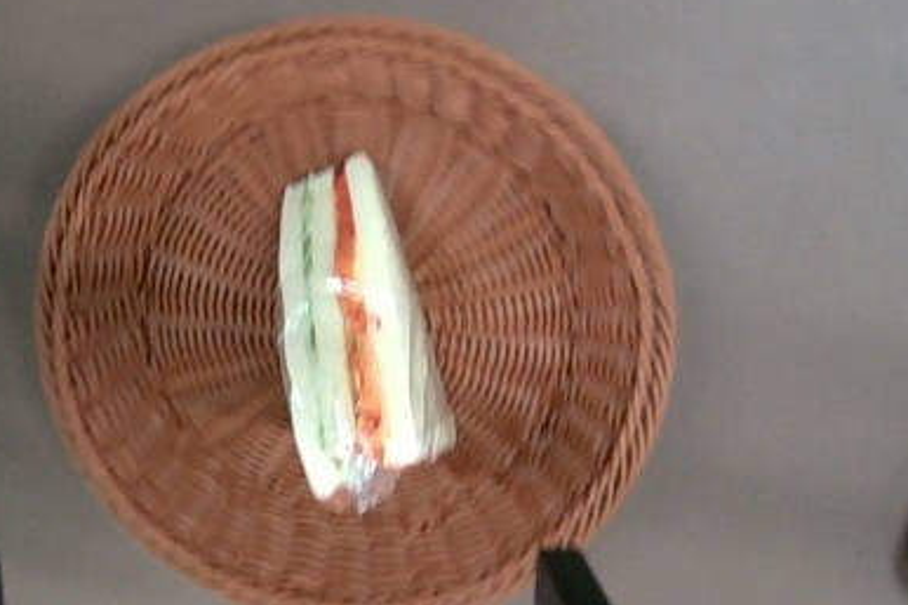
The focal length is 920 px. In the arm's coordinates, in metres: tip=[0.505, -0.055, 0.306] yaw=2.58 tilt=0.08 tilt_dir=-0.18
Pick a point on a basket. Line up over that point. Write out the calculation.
Basket: at (530, 236)
Going straight down, the gripper lands at: (395, 281)
Gap right in the image ≈ 0.061 m
Gap up in the image ≈ 0.009 m
Image right, in the arm's axes = (cos(yaw), sin(yaw)) = (cos(2.58), sin(2.58)) = (-0.846, 0.533)
Image up, in the arm's axes = (-sin(yaw), cos(yaw)) = (-0.533, -0.846)
Move = gap right · image right + gap up · image up = 0.061 · (-0.846, 0.533) + 0.009 · (-0.533, -0.846) = (-0.056, 0.025) m
New position = tip + move = (0.505, -0.055) + (-0.056, 0.025) = (0.449, -0.030) m
Length of the move = √((-0.056)² + 0.025²) = 0.061 m
Already lined up (within 0.02 m)? 0.061 ≥ 0.02, so no
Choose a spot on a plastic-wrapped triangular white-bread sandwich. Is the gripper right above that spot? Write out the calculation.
Plastic-wrapped triangular white-bread sandwich: at (368, 403)
Going straight down, the gripper lands at: (395, 281)
Gap right in the image ≈ -0.009 m
Gap up in the image ≈ -0.040 m
Image right, in the arm's axes = (cos(yaw), sin(yaw)) = (cos(2.58), sin(2.58)) = (-0.846, 0.533)
Image up, in the arm's axes = (-sin(yaw), cos(yaw)) = (-0.533, -0.846)
Move = gap right · image right + gap up · image up = -0.009 · (-0.846, 0.533) + (-0.040) · (-0.533, -0.846) = (0.029, 0.029) m
New position = tip + move = (0.505, -0.055) + (0.029, 0.029) = (0.534, -0.026) m
Length of the move = √(0.029² + 0.029²) = 0.041 m
Lined up (within 0.02 m)? 0.041 ≥ 0.02, so no
